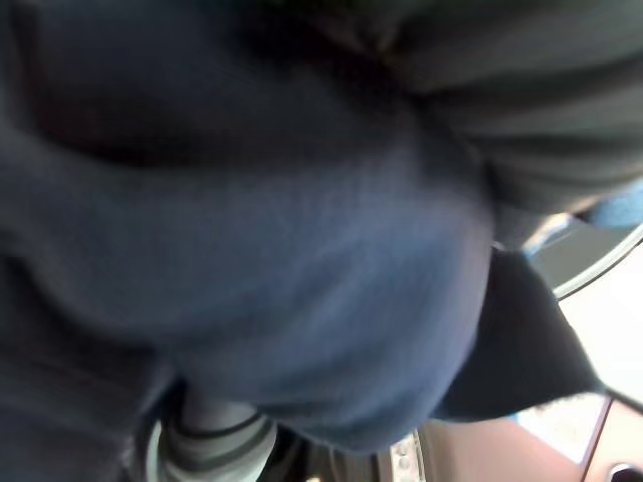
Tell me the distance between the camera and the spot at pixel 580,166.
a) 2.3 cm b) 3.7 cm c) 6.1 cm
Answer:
c
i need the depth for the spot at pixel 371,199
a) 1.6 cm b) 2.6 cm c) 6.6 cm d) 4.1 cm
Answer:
c
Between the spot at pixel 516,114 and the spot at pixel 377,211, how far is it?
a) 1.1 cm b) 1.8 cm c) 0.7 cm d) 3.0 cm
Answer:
d
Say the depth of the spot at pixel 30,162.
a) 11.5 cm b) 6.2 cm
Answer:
b
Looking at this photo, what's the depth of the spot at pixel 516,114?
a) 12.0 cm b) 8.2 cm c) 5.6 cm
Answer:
c
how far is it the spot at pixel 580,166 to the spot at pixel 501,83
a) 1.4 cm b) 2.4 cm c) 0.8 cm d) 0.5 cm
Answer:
b
